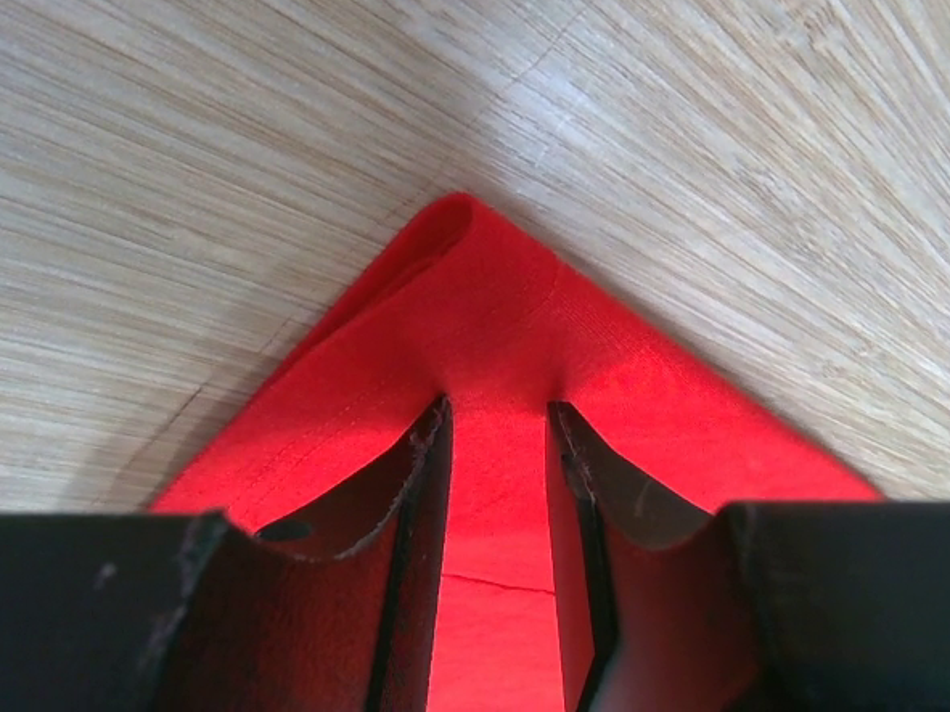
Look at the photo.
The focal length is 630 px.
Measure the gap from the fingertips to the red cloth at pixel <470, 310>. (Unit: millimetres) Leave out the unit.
31
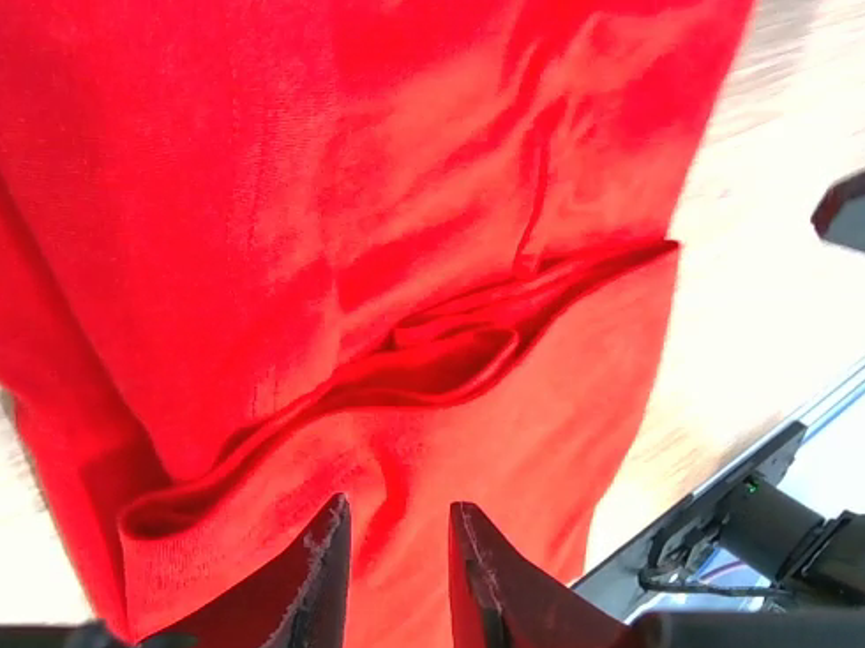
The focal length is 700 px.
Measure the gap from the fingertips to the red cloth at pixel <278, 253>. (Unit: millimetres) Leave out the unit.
61
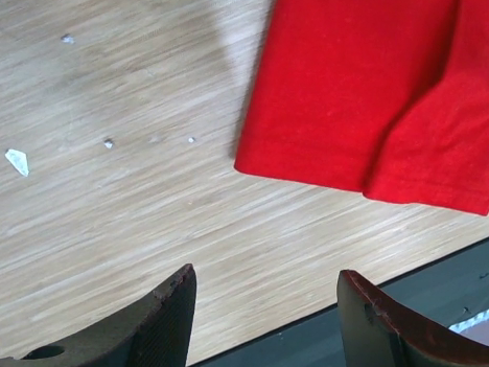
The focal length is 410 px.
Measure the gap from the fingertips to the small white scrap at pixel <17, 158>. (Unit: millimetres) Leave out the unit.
159
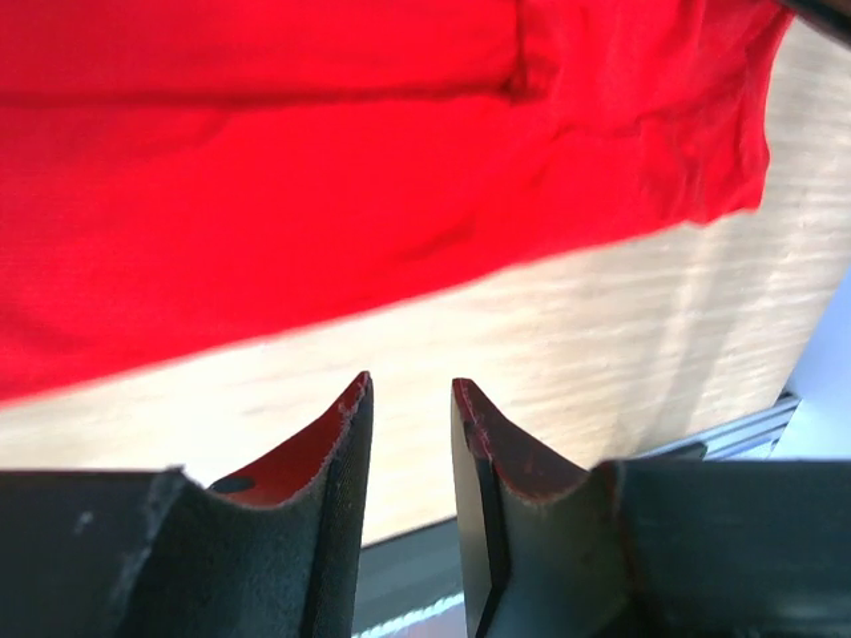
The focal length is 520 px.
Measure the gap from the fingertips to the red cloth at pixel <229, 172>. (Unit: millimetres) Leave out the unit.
147
